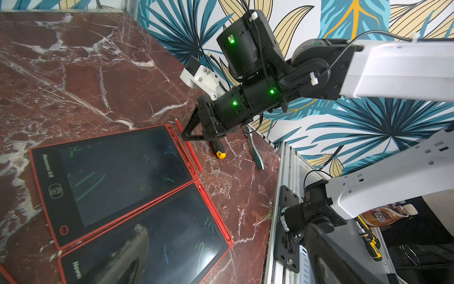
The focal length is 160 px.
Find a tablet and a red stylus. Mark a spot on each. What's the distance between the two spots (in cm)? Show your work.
Tablet: pixel (100, 176), depth ≈ 25.7 cm
Red stylus: pixel (178, 124), depth ≈ 40.5 cm
Gap across the image ≈ 12.5 cm
Depth gap = 40.5 - 25.7 = 14.8 cm
Distance = √(gap across the image² + depth gap²) = √(12.5² + 14.8²) = 19.4 cm
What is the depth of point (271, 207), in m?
0.43
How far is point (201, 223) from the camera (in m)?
0.31
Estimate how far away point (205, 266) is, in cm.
27.6
